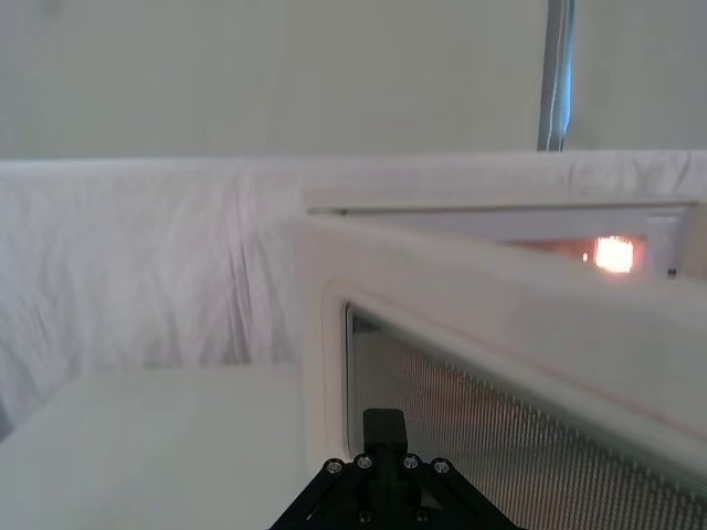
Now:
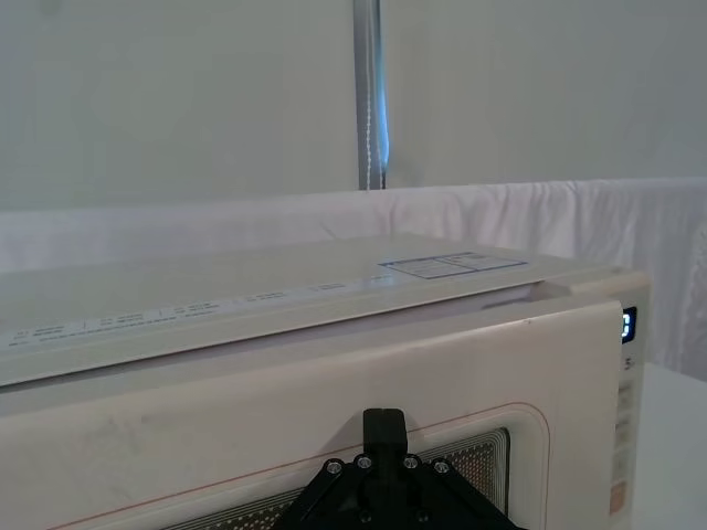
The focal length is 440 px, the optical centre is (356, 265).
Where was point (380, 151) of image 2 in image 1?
[561, 120]
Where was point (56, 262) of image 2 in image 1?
[333, 190]
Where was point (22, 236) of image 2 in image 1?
[315, 173]
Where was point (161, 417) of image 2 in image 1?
[474, 226]
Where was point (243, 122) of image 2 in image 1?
[445, 96]
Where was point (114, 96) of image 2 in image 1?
[353, 79]
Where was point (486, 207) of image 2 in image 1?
[663, 169]
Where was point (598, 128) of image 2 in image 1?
out of view
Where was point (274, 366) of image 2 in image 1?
[524, 213]
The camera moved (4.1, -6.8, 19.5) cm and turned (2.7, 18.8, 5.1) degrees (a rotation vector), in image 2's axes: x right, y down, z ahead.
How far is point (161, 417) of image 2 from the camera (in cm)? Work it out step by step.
Same point in image 1: (474, 226)
Lens distortion: small
With the camera's turn undone = (474, 226) rotated by (-2.7, -18.8, -5.1) degrees = (324, 244)
Disparity in y = 244 − 417 = -173 px
Pixels from centre = 244 − 265 = -21 px
Depth = (focal length × move down − pixels from centre × move ahead) / disparity = (440 × (-6.8) − (-21) × 19.5) / (-173) = (-2992 − (-409.5)) / (-173) = -2582.5 / (-173) = 14.9 cm
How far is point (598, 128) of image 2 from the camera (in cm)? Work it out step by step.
Same point in image 1: out of view, so can't triangulate
Estimated depth ≈ 107.8 cm
